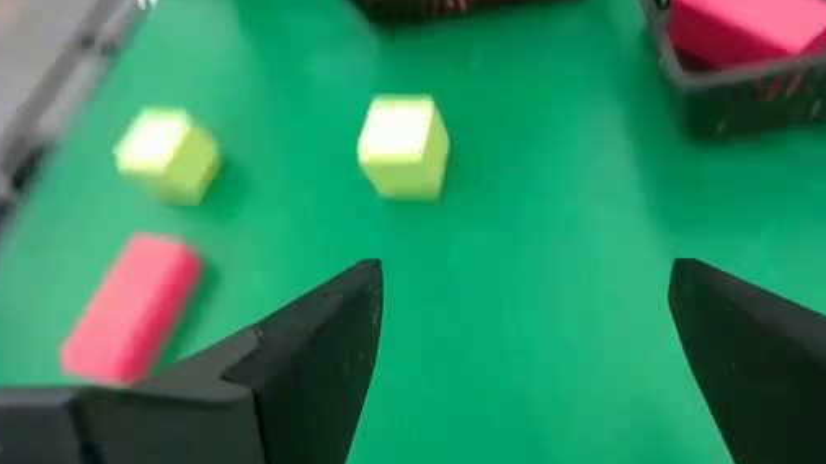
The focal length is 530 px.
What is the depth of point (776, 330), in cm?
7.4
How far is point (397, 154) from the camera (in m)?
0.212
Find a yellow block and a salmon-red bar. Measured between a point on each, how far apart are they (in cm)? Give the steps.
Yellow block: pixel (402, 144), depth ≈ 21.3 cm
Salmon-red bar: pixel (123, 330), depth ≈ 20.8 cm
Gap across the image ≈ 13.3 cm
Depth gap = 21.3 - 20.8 = 0.5 cm
Straight-line distance = sqrt(gap across the image^2 + depth gap^2) = sqrt(13.3^2 + 0.5^2) = 13.3 cm
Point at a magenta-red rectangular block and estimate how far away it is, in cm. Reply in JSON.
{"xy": [746, 20], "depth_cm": 20.5}
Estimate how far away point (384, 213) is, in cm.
23.3
